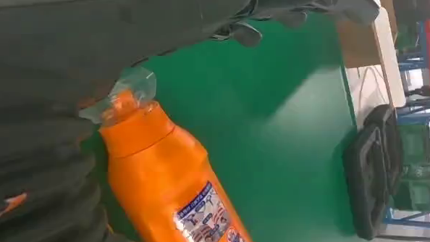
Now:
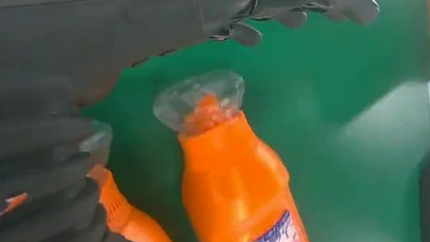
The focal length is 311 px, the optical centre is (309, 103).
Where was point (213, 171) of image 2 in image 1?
[134, 152]
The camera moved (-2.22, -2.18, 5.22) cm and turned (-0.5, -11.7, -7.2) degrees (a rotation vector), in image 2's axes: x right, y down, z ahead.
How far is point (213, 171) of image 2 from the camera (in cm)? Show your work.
Same point in image 1: (134, 152)
Lens distortion: small
Corrected for the turn = (134, 152) rotated by (0.5, 11.7, 7.2) degrees = (206, 129)
Disparity in y = 129 - 171 = -42 px
Pixels from centre = 129 - 103 = 26 px
Depth = (focal length * move down - pixels from centre * move ahead) / disparity = (311 * (-2.18) - 26 * 5.22) / (-42) = (-677.98 - 135.72) / (-42) = -813.7 / (-42) = 19.4 cm
